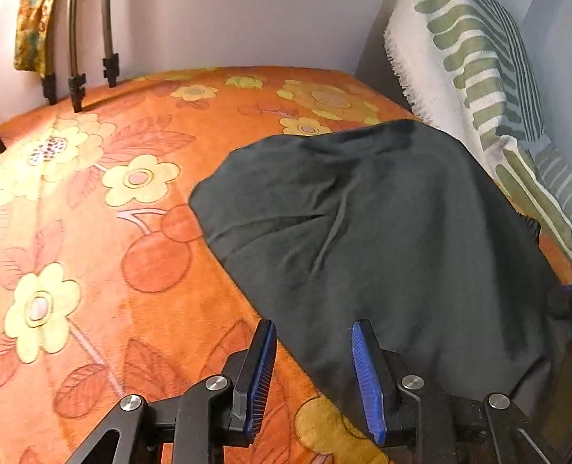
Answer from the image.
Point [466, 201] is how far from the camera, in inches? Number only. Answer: 7.5
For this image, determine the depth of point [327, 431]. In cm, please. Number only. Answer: 12.0
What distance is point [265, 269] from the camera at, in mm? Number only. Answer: 169
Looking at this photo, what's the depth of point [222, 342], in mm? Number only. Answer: 145
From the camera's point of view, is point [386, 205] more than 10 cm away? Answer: yes
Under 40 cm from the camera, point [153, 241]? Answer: yes
